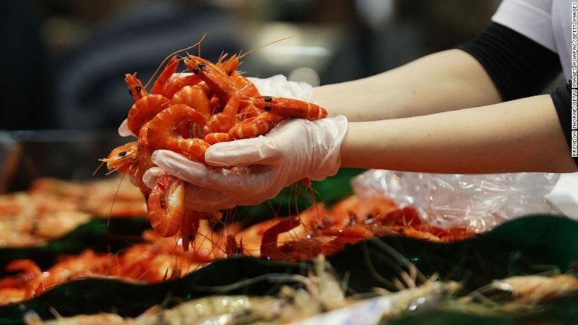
| the orange prawn shell @ (290, 107) distance from the plastic bag @ (460, 195) | 0.280m. |
| depth of the white latex glove @ (258, 161) | 0.923m. |
| spatial distance the glove cuff @ (328, 147) to the black sleeve @ (513, 61) | 0.332m. |
| the shrimp pile @ (194, 129) depth value | 0.978m. |
| the surface at (432, 265) camera range | 0.881m. |
| the glove cuff @ (328, 147) or the plastic bag in front | The glove cuff. |
| camera range to the black sleeve @ (513, 61) | 1.169m. |
| Distance (the shrimp pile @ (194, 129), the white latex glove @ (258, 161)) | 0.091m. |
